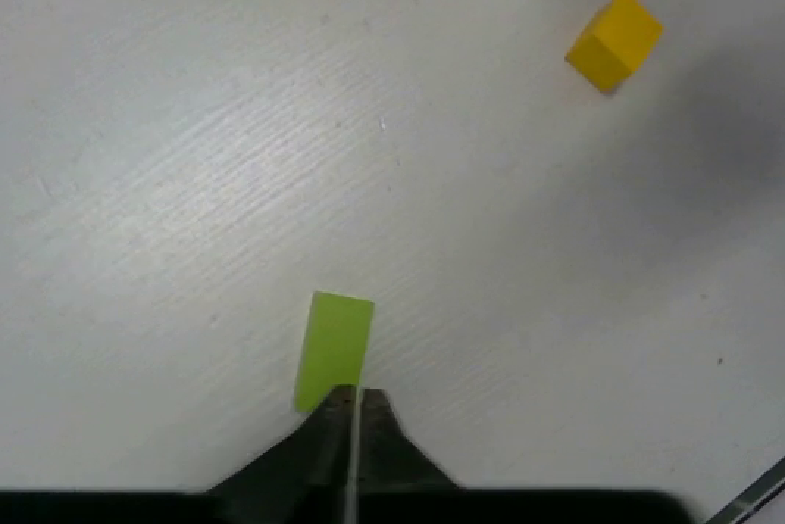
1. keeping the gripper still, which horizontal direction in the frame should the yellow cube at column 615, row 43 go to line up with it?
Left.
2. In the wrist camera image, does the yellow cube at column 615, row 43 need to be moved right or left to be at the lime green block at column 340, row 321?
Left.
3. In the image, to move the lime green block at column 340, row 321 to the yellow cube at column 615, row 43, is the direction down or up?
Up.
